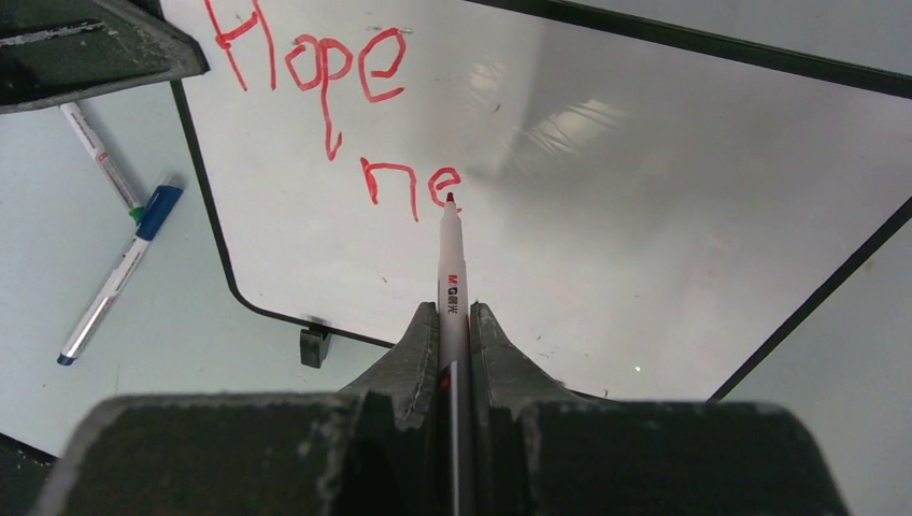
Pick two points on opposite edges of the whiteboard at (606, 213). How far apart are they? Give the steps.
Physical size ≈ 29.1 cm
Endpoints: (194, 124), (841, 264)
Apparent size = sqrt((841 - 194)^2 + (264 - 124)^2) = 662 px
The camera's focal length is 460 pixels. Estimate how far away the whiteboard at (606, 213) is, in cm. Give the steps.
Depth = focal length * physical size / apparent size = 460 * 29.1 / 662 = 20.2 cm
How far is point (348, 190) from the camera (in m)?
0.222
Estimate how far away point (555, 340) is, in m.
0.262
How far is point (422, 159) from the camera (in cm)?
20.2
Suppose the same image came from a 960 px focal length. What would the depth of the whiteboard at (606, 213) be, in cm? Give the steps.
Depth = focal length * physical size / apparent size = 960 * 29.1 / 662 = 42.2 cm
